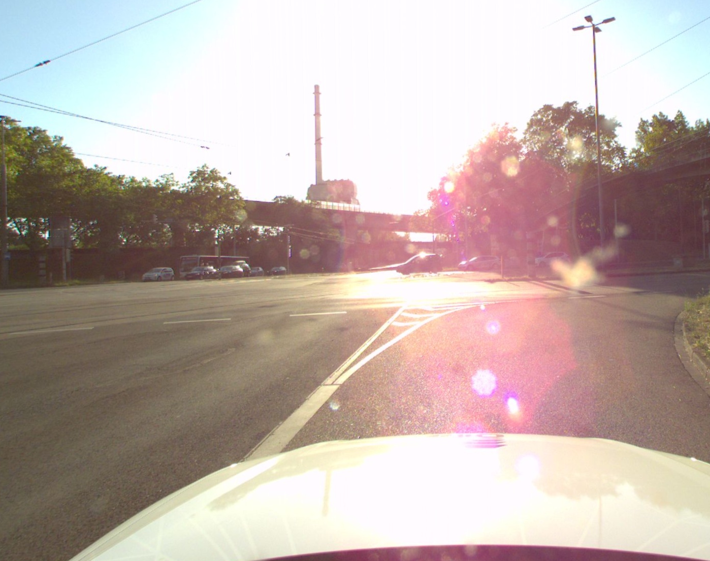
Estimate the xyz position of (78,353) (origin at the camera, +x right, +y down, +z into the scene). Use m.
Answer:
(-4.49, 1.18, 9.67)

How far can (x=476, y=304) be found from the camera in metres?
14.2

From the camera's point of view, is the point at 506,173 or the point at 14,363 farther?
the point at 506,173

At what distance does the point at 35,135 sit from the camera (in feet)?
239

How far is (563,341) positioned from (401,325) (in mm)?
3793

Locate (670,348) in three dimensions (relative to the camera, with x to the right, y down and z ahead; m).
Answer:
(4.95, 1.08, 6.95)

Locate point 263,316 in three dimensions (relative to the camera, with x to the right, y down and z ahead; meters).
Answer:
(-2.19, 0.91, 13.90)

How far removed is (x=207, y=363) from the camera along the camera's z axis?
8.00 meters

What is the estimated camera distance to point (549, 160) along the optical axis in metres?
61.5

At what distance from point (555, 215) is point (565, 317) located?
48637 mm

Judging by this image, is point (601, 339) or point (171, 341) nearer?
point (601, 339)

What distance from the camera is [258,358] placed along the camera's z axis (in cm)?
830

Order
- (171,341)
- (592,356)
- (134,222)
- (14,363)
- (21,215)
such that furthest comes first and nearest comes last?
(134,222)
(21,215)
(171,341)
(14,363)
(592,356)

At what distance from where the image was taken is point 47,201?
58181 millimetres

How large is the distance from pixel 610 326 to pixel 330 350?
5.61 metres

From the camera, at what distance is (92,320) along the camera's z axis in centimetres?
1551

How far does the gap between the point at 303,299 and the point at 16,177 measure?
166ft

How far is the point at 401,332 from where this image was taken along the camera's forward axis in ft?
32.3

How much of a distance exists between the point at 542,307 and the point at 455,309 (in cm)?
238

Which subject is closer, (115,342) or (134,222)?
(115,342)

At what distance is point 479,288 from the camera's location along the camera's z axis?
66.9ft

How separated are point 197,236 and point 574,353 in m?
84.9

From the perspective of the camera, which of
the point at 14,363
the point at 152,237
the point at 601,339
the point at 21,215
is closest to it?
the point at 601,339
